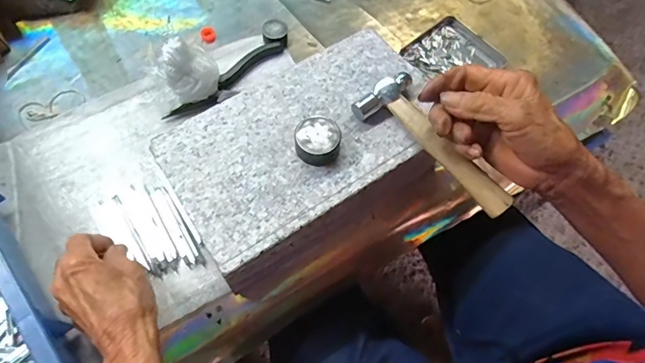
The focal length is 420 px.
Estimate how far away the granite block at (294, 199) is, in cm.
40.0
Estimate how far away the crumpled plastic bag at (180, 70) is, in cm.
44.9
